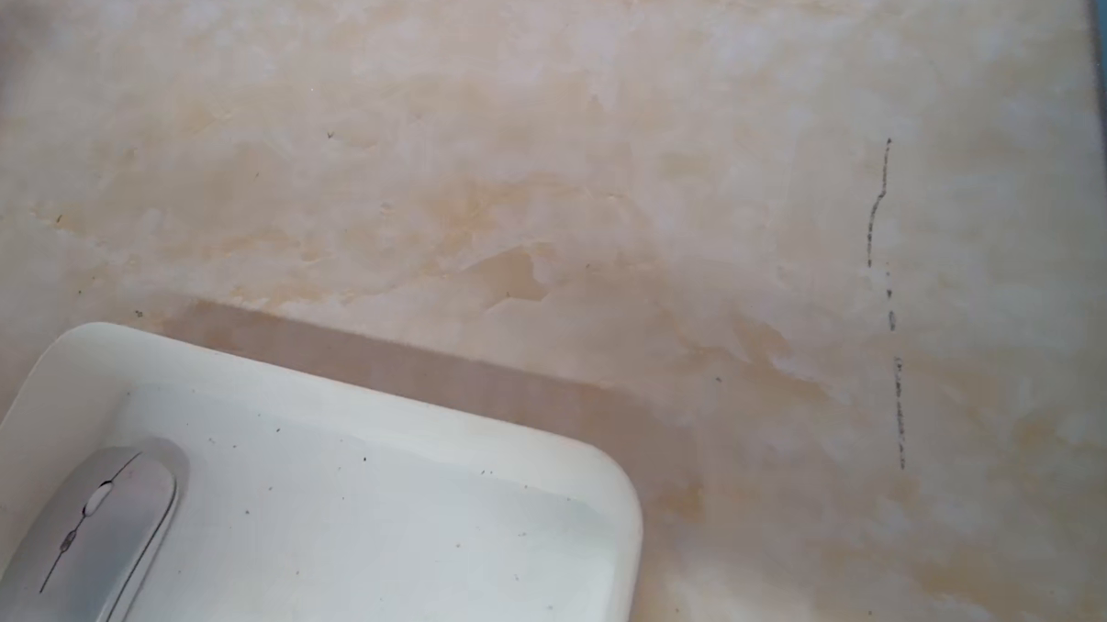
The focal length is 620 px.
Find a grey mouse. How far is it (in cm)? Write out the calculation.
Position in the image: (85, 554)
Edge pixels: (14, 553), (126, 610)
Span in pixels = sqrt((126 - 14)^2 + (610 - 553)^2) = 126 px
Real span: about 5.4 cm
Depth = focal length * real span / span in pixels = 620 * 5.4 / 126 = 26.6 cm
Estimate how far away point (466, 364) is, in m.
0.28
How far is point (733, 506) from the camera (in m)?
0.24
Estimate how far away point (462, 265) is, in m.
0.31
